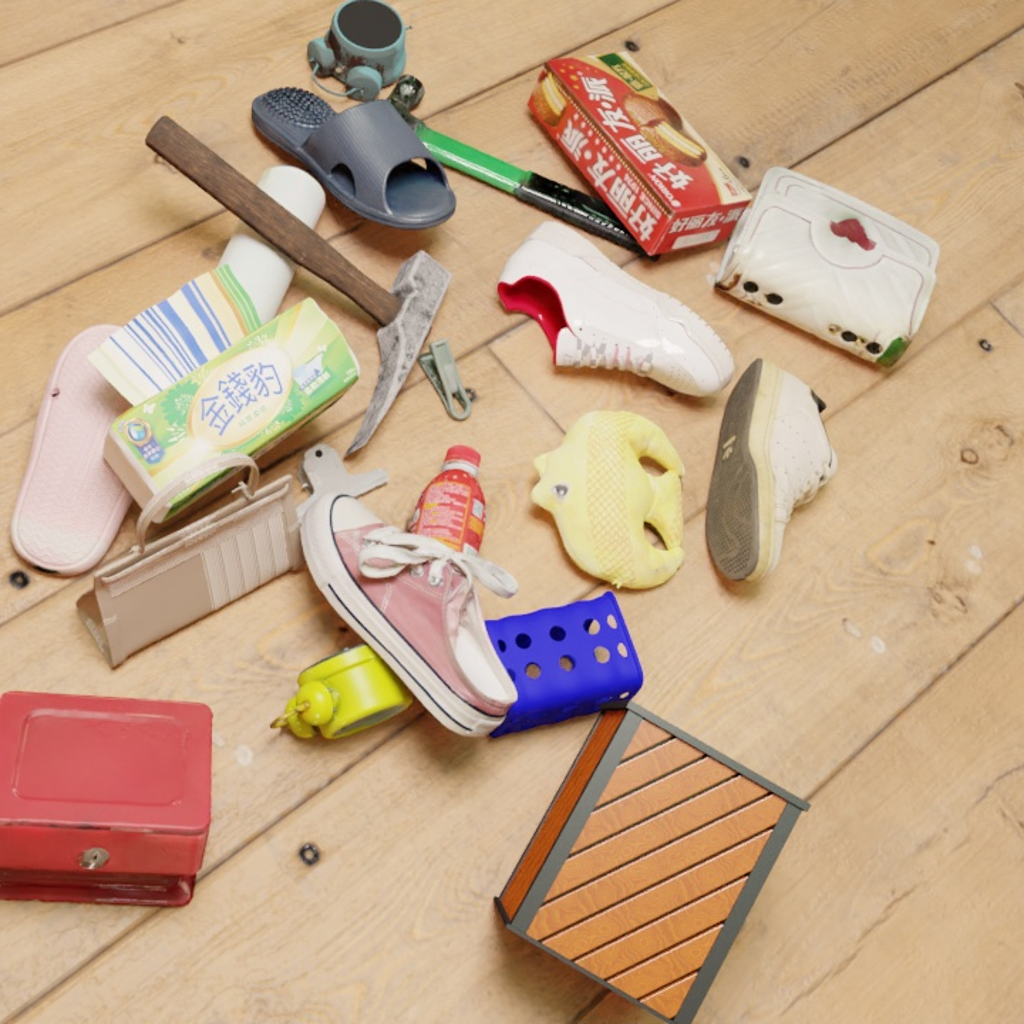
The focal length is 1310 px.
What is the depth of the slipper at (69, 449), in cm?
107.1
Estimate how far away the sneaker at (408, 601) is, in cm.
99.3
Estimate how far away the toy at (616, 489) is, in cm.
115.3
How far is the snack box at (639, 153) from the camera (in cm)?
133.0
